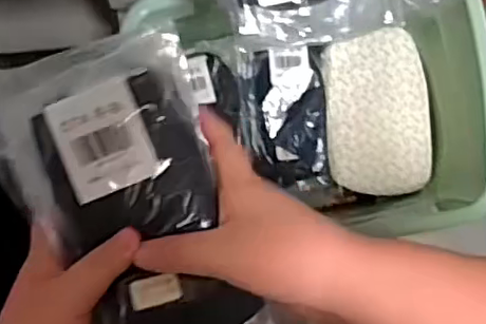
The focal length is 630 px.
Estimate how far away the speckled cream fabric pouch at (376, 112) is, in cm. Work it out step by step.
Endpoints: (374, 31), (387, 197)
True span ≈ 19.3 cm
Apparent span = sqrt((387 - 374)^2 + (197 - 31)^2) = 167 px
Depth = focal length * true span / apparent span = 630 * 19.3 / 167 = 72.8 cm
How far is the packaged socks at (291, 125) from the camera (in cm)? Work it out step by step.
Endpoints: (282, 48), (289, 188)
True span ≈ 16.4 cm
Apparent span = sqrt((289 - 282)^2 + (188 - 48)^2) = 140 px
Depth = focal length * true span / apparent span = 630 * 16.4 / 140 = 73.8 cm
